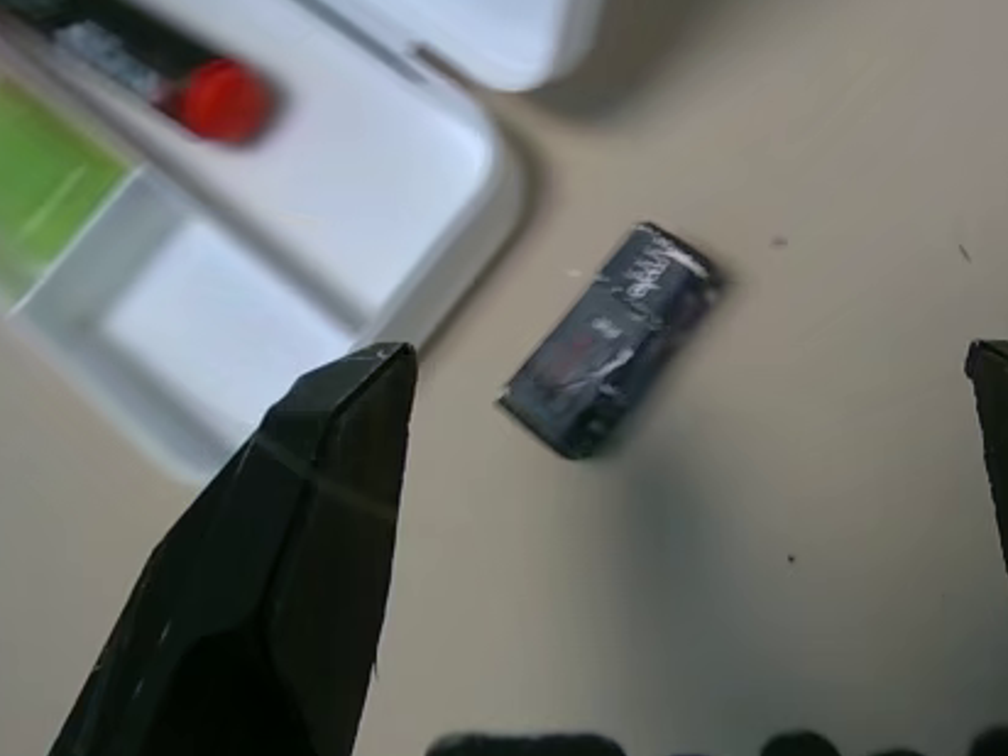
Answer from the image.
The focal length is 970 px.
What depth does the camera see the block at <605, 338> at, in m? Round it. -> 0.17 meters
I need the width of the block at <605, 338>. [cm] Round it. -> 2 centimeters
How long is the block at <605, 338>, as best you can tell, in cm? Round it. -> 4 centimeters
